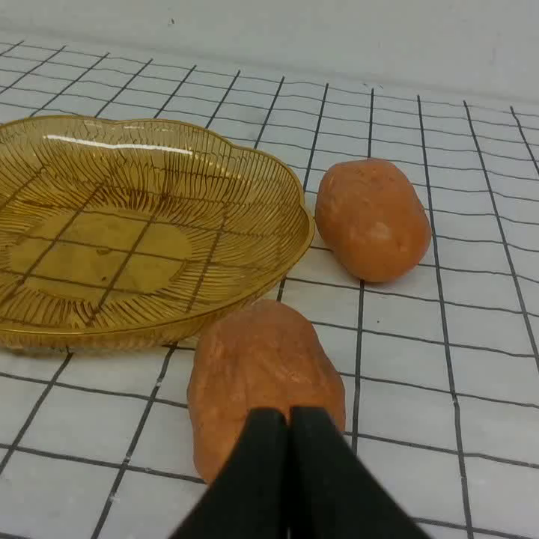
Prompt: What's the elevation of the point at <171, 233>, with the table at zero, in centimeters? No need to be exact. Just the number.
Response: 0

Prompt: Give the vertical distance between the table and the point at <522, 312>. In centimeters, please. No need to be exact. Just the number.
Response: 0

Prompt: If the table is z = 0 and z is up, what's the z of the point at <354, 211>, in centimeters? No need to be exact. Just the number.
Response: 5

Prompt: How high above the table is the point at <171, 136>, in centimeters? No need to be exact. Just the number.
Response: 3

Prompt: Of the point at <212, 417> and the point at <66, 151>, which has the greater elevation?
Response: point at <212, 417>

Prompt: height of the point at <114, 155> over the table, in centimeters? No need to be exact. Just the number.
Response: 2

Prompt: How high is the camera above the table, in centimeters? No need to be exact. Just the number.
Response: 23

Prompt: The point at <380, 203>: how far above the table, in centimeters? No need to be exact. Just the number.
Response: 5

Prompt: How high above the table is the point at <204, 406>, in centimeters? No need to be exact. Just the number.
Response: 4

